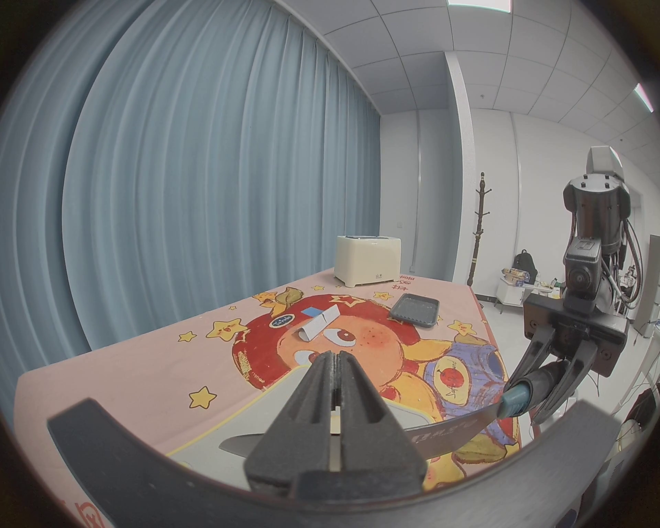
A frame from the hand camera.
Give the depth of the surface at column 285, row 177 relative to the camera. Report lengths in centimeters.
111.0 centimeters

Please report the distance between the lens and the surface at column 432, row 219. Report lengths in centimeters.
237.8 centimeters

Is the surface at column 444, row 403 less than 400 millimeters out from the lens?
yes

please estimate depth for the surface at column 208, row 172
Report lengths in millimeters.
693 millimeters

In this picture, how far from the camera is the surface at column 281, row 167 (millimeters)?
1070 millimeters

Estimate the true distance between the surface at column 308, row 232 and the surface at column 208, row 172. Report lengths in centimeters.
82.2 centimeters

